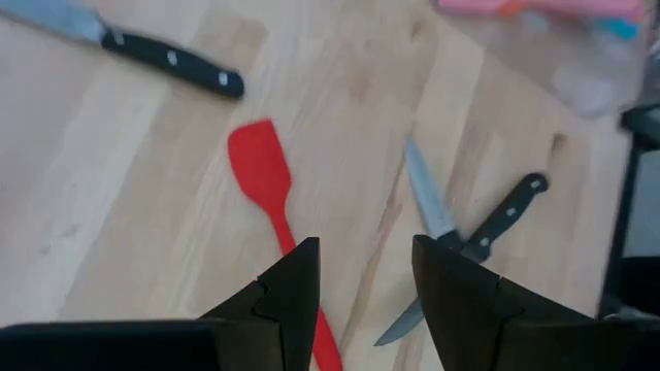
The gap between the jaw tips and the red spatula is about 15.9 cm.
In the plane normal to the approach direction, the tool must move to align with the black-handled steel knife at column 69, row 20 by 19.0 cm left and 8.7 cm up.
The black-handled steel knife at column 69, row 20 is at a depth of 22.4 cm.
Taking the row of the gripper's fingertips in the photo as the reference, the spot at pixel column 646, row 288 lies below it.
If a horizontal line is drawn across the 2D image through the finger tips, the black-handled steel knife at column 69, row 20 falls above it.
